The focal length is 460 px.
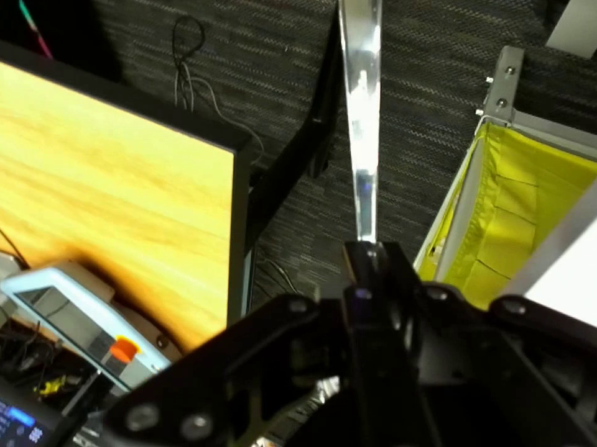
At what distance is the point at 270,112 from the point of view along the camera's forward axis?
1.23 meters

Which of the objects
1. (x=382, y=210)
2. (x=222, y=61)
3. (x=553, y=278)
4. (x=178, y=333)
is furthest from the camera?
(x=382, y=210)

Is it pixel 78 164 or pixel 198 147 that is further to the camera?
pixel 78 164

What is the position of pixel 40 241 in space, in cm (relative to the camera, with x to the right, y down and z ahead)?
(-32.6, 2.2, 57.1)

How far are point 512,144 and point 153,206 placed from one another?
50.1cm

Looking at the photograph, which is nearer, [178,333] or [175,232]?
[175,232]

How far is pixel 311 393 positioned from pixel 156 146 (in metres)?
0.27

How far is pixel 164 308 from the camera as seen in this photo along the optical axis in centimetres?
54.6

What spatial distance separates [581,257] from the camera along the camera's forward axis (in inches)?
8.41

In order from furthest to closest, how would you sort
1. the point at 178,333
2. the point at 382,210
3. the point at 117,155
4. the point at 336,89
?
the point at 382,210, the point at 336,89, the point at 178,333, the point at 117,155

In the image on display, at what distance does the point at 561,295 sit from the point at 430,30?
847 mm

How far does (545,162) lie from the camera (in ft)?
2.06

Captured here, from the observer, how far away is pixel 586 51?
0.77 metres

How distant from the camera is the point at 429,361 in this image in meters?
0.11

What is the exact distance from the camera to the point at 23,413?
0.50 m

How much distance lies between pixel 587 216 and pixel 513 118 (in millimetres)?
546

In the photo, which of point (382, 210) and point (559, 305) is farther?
point (382, 210)

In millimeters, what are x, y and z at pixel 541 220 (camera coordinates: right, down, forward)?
(289, -4, 547)

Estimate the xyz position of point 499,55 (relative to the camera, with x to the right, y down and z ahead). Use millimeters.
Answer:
(386, -324, 885)

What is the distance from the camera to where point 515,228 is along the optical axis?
1.738 feet

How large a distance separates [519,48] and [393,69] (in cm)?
25.6

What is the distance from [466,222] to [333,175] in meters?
0.74

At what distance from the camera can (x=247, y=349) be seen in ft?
0.33
